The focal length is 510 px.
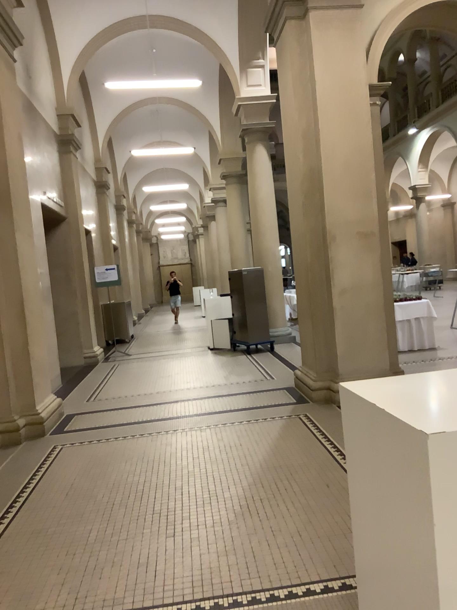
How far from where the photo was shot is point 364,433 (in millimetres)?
1540

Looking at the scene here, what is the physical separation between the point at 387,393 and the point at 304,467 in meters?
2.23

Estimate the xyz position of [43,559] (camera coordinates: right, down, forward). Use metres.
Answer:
(-0.98, 1.35, 2.68)

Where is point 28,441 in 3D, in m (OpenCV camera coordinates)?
(-1.93, 1.32, 4.90)

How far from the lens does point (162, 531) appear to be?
284 cm

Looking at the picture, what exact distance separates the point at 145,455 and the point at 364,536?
2.74 m

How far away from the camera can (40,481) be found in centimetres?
377

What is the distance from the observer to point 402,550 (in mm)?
1350

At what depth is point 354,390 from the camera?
1633mm

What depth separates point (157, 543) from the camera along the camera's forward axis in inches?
107

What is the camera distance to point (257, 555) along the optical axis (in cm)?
253

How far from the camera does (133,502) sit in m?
3.24

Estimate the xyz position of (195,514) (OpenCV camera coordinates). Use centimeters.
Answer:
(-20, 124, 300)

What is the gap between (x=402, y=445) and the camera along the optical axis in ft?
4.24

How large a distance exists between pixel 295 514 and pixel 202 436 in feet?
5.44
